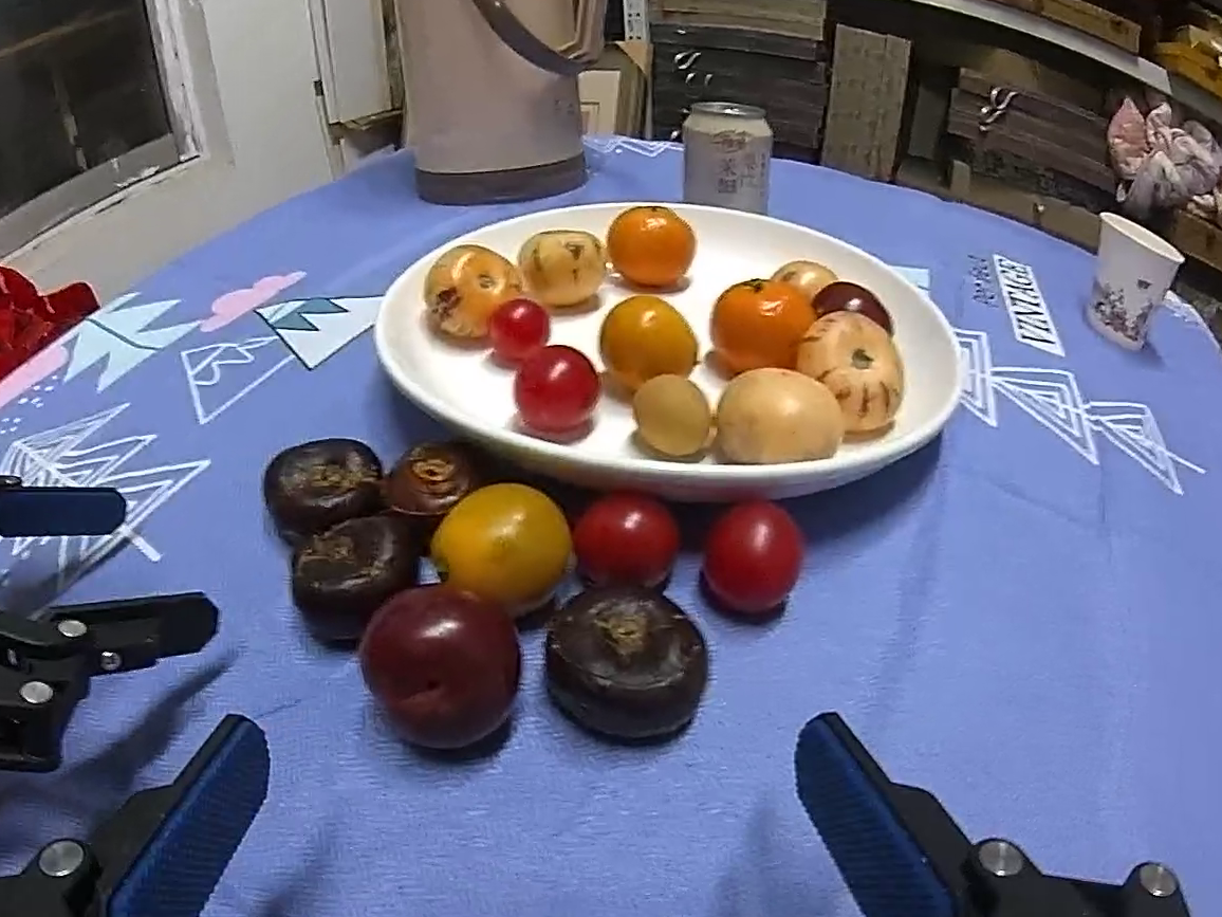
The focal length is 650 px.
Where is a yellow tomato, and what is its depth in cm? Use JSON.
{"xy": [501, 544], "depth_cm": 17.2}
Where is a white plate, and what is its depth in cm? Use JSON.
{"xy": [461, 386], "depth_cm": 26.6}
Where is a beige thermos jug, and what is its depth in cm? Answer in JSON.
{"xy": [496, 37], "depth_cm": 38.9}
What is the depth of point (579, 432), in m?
0.238
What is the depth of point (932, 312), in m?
0.246
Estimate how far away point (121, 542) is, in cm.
23.0
